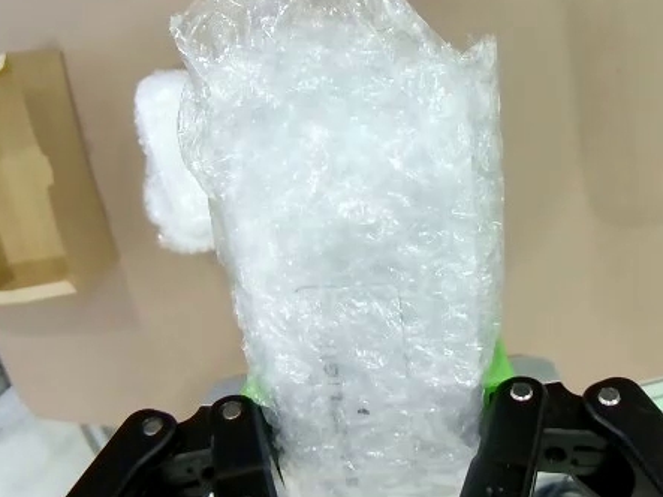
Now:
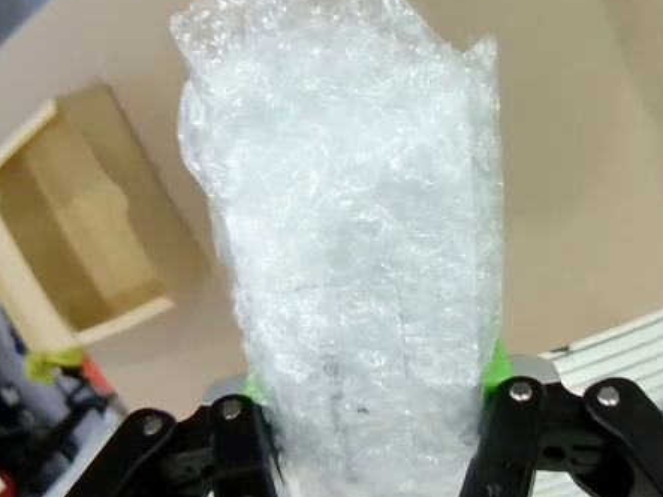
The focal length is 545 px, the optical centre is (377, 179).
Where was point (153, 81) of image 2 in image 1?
[107, 58]
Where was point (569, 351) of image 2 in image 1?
hidden
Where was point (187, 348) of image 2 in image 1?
[81, 333]
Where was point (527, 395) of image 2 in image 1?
on the gripper
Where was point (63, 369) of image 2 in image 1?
out of view
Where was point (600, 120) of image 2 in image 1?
[543, 206]
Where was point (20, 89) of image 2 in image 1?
out of view
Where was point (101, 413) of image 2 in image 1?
out of view
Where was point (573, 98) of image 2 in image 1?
[522, 178]
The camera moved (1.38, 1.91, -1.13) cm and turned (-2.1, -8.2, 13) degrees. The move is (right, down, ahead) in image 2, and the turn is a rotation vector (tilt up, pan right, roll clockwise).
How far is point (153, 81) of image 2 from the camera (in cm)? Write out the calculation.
In image 1: (107, 58)
Lens distortion: too large to triangulate
Depth ~ 54.5 cm
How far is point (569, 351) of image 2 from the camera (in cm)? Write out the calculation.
In image 1: hidden, so can't triangulate
Depth ~ 69.6 cm
